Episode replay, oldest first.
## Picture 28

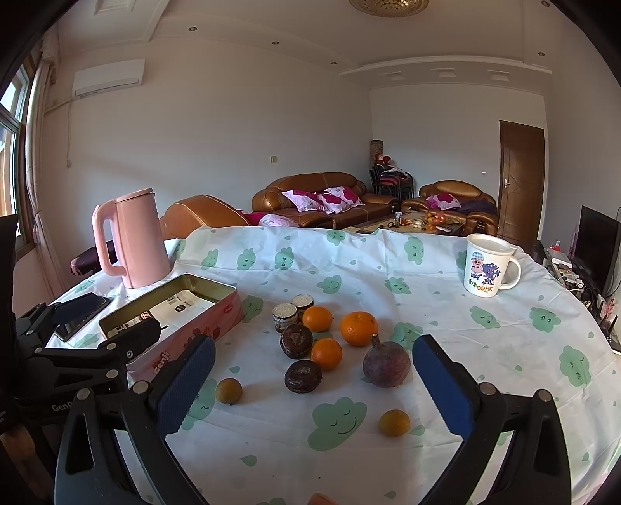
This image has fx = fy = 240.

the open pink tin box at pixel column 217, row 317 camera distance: 29.9 cm
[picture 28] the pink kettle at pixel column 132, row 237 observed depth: 41.3 cm
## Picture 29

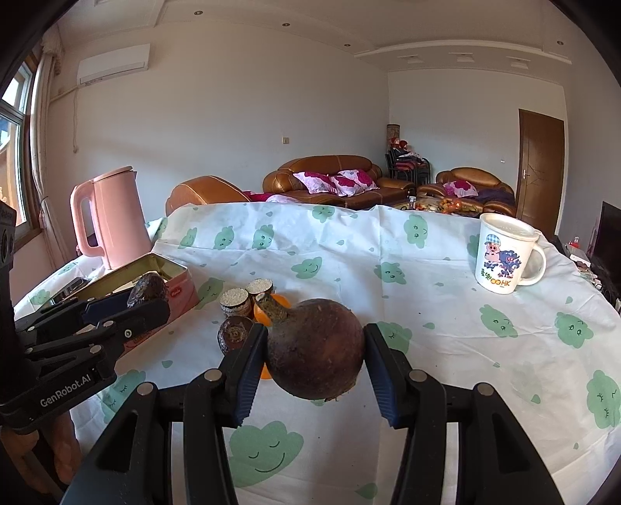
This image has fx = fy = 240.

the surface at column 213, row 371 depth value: 7.6 cm
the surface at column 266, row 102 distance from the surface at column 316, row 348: 315.1 cm
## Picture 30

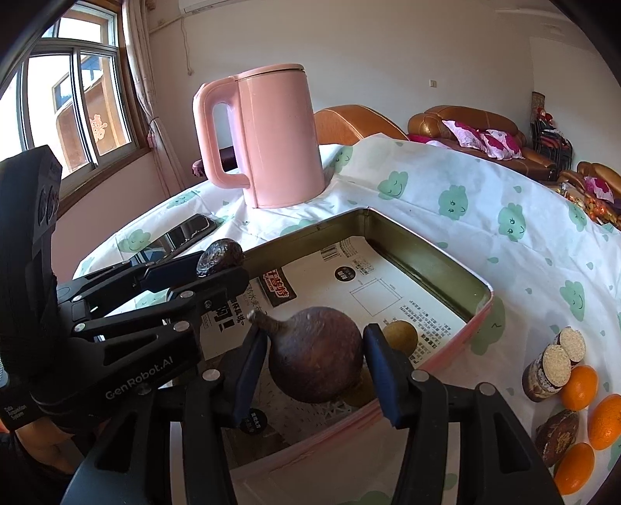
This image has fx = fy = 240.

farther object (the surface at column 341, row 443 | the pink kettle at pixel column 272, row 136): the pink kettle at pixel column 272, row 136
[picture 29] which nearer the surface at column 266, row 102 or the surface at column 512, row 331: the surface at column 512, row 331
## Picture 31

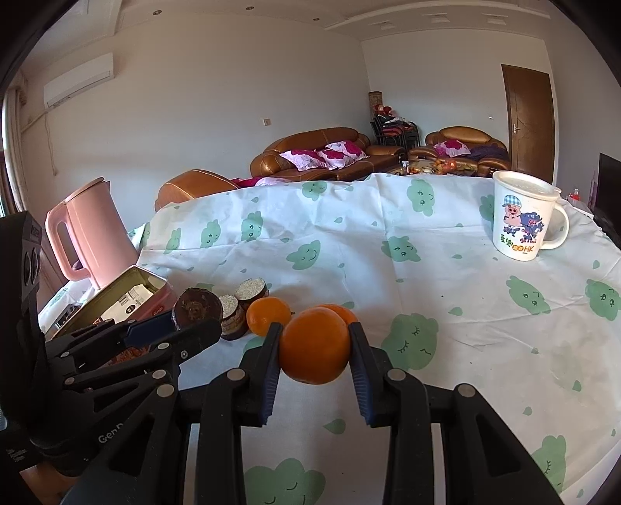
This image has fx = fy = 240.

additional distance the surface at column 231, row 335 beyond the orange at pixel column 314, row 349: 11.1 cm
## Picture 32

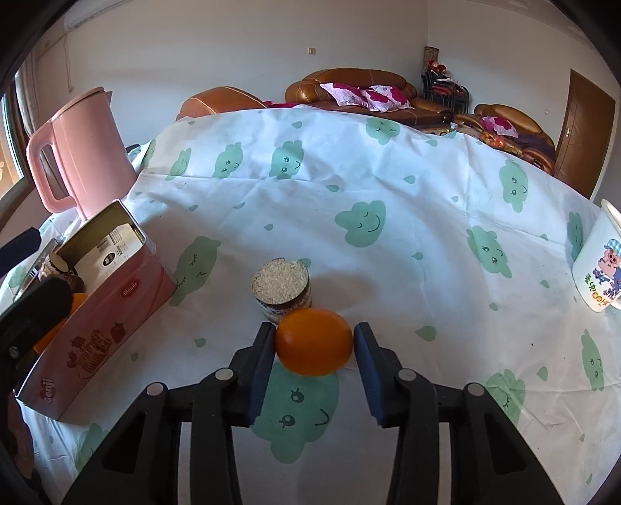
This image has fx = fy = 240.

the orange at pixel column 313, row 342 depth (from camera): 10.7 cm
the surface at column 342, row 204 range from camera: 22.7 cm
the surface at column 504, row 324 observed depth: 12.5 cm
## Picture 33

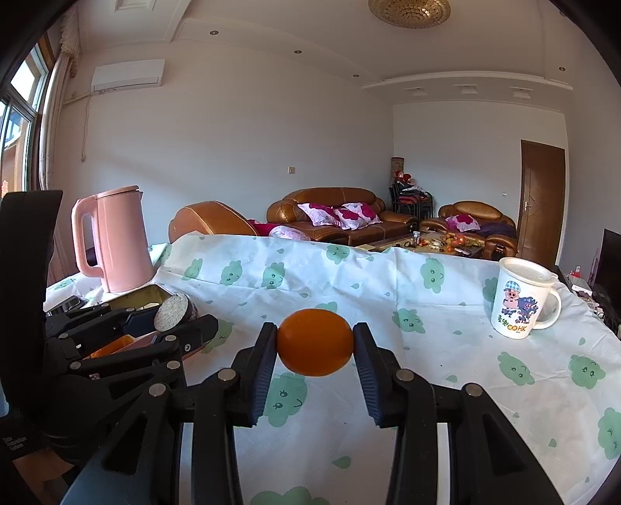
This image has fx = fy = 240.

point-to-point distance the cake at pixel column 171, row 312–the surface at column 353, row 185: 389.3 cm
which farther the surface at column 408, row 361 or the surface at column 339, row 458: the surface at column 408, row 361
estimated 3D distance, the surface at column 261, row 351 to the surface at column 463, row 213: 402.6 cm
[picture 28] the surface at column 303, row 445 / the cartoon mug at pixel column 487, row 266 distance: 38.5 cm
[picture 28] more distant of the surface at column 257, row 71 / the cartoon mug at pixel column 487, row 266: the surface at column 257, row 71
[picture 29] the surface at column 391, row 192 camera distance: 300.8 cm
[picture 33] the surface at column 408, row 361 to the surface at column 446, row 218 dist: 361.6 cm
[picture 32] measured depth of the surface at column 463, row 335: 12.6 cm
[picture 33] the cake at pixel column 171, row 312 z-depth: 14.4 cm
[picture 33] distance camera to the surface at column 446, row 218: 317.0 cm
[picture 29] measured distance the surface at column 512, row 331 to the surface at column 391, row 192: 312.4 cm
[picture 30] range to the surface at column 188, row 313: 10.0 cm
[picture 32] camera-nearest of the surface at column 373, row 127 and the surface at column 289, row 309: the surface at column 289, row 309
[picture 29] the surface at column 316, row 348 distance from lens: 9.1 cm
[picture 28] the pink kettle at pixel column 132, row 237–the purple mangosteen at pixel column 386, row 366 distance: 53.9 cm
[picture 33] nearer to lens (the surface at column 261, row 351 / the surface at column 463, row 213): the surface at column 261, row 351
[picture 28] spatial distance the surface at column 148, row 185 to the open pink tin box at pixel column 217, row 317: 239.6 cm
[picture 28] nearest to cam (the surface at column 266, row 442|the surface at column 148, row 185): the surface at column 266, row 442
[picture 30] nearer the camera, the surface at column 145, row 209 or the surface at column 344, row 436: the surface at column 344, row 436
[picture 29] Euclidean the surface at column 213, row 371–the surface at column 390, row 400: 6.3 cm
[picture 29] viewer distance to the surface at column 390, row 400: 6.8 cm
